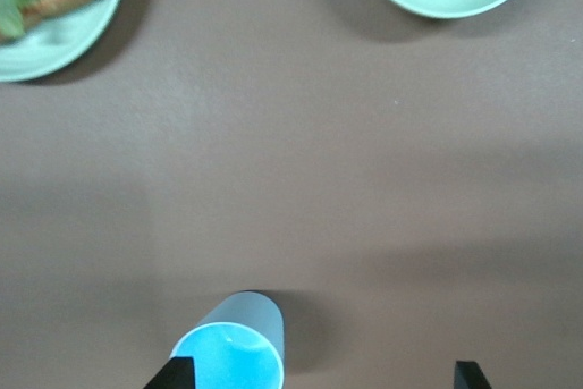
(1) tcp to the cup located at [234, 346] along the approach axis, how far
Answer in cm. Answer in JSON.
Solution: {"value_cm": 20.6}
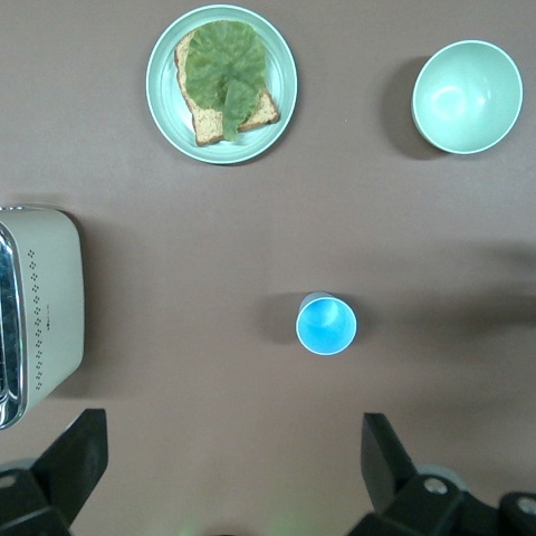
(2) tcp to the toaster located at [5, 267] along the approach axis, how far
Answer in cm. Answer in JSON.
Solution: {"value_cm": 29.3}
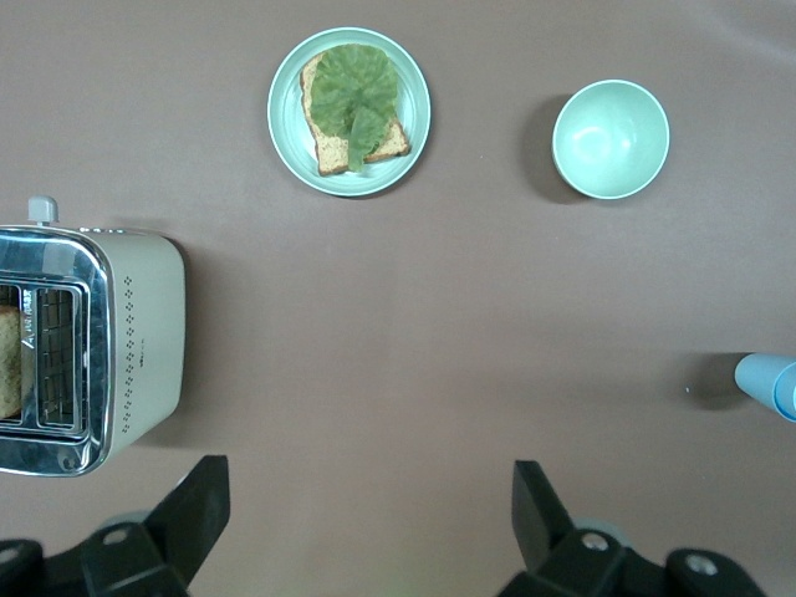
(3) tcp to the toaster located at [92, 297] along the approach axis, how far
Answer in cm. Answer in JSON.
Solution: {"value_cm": 29.8}
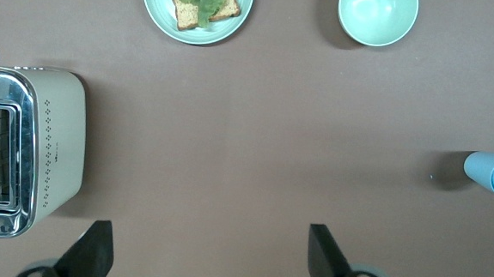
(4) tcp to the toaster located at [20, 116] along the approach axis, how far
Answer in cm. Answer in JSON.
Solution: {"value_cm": 30.0}
